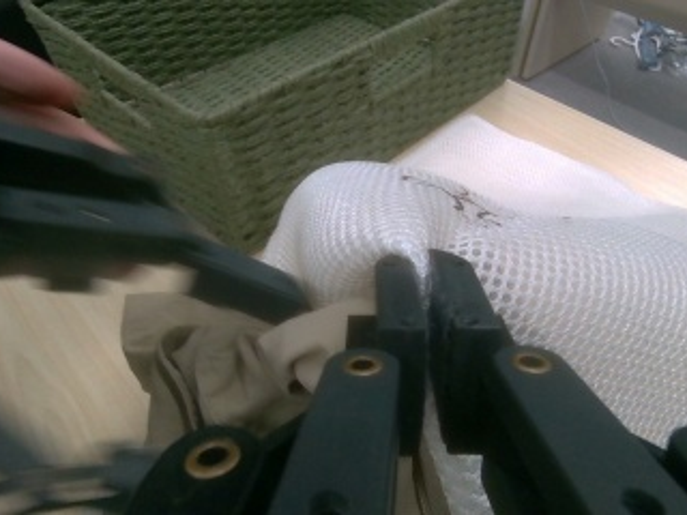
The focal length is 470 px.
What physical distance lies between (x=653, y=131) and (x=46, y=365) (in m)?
1.999

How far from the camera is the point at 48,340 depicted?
0.321 m

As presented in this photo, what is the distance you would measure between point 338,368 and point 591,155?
0.444 m

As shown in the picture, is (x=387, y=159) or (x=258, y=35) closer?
(x=387, y=159)

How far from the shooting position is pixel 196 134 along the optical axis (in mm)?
286

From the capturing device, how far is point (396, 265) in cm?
9.8

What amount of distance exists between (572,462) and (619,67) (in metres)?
2.394

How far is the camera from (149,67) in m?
0.477

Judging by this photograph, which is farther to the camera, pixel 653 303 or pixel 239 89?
pixel 239 89

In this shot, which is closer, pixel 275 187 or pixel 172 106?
pixel 172 106

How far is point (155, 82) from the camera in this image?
489mm

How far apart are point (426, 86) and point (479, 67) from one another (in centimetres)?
8.6

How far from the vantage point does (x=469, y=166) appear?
15.94 inches

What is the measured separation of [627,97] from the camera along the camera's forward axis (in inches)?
71.32

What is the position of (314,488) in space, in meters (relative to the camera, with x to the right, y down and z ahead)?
(-0.003, 0.023, 0.047)

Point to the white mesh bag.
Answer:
[608,290]

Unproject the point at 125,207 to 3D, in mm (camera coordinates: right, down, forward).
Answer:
(-62, -14, 137)

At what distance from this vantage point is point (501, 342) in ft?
0.240
